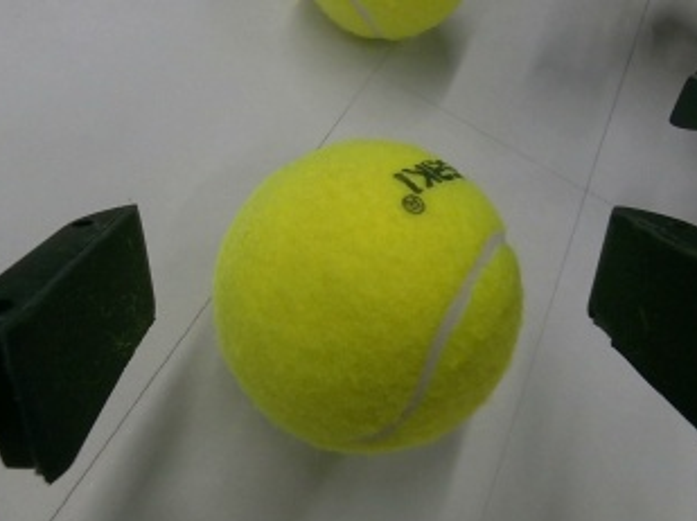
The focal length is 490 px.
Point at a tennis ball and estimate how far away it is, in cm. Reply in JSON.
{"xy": [368, 294], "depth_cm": 7.7}
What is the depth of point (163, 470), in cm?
11.4
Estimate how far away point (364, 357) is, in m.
0.078
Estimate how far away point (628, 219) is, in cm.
8.3
